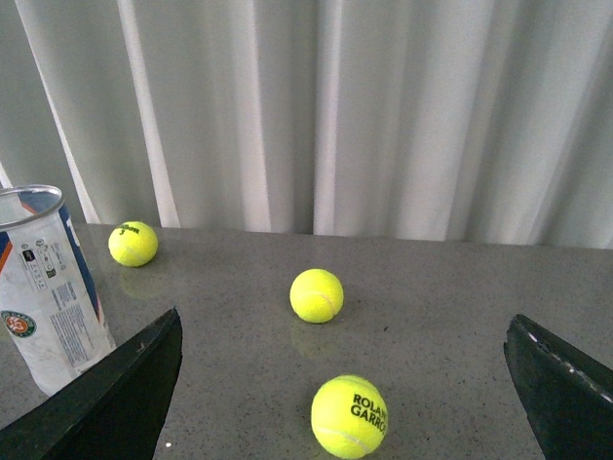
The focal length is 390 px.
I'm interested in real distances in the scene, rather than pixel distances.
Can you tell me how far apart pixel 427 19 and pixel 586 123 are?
0.301 meters

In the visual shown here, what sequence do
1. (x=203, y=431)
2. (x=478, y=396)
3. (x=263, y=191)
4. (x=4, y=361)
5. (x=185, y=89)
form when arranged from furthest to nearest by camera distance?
(x=263, y=191) > (x=185, y=89) > (x=4, y=361) > (x=478, y=396) > (x=203, y=431)

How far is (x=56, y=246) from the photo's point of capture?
0.312 meters

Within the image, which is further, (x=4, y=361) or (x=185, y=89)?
(x=185, y=89)

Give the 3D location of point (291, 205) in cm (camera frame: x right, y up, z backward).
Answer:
(-2.6, 4.4, -70.0)

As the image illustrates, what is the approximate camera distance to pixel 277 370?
430mm

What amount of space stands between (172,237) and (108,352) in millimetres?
337

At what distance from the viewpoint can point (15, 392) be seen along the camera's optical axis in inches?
15.86

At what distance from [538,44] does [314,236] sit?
1.455ft

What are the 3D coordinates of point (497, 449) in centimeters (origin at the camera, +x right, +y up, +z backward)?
(17.6, -20.3, -35.2)

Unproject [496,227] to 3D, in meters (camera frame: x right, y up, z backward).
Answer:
(0.342, 0.004, -0.696)

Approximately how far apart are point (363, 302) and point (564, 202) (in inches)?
16.83

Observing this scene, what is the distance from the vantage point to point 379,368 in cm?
43.5

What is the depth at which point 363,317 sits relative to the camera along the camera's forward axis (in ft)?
1.676

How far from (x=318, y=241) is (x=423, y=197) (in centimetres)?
19.5

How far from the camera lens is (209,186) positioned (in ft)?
2.295

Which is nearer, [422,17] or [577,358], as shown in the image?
[577,358]

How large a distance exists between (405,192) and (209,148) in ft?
1.131

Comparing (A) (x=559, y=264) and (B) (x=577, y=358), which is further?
(A) (x=559, y=264)

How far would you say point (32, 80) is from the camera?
0.604 metres

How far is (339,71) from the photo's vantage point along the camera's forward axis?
545 mm

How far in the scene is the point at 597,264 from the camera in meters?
0.631

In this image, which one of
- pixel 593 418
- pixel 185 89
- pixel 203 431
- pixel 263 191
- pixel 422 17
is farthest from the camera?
pixel 263 191
